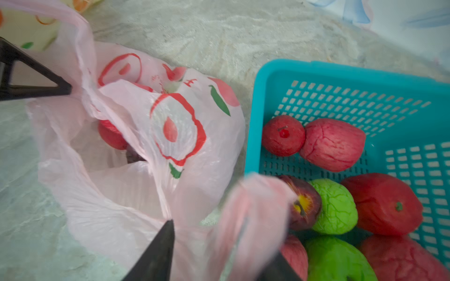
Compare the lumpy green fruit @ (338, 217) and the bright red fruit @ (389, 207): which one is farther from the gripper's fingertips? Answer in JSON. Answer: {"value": "bright red fruit"}
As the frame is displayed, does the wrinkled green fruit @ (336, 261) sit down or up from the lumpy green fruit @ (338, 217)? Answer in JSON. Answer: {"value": "down"}
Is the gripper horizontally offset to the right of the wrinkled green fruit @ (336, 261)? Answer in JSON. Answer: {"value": false}
